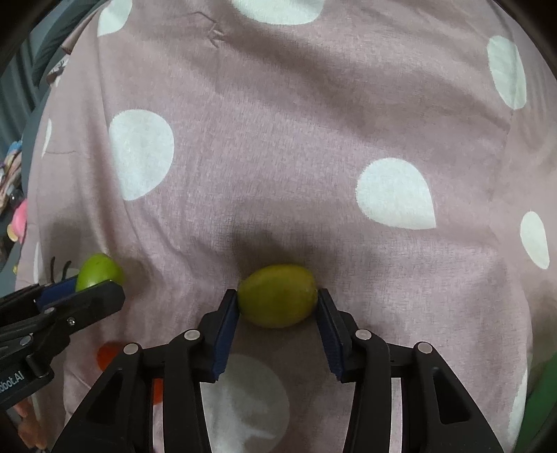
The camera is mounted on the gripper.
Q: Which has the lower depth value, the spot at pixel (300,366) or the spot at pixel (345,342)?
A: spot at pixel (345,342)
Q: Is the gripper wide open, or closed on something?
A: Closed on a round object.
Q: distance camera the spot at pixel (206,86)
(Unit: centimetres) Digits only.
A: 12.8
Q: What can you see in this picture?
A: Black gripper fingers, yellow-green and red round objects, and a pinkish-grey cloth with white spots are in view, with something green at the right edge.
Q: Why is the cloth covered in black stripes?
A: It isn't; it has white spots.
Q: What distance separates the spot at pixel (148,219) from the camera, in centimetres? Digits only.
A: 13.1
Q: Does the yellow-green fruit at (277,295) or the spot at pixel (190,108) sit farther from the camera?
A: spot at pixel (190,108)
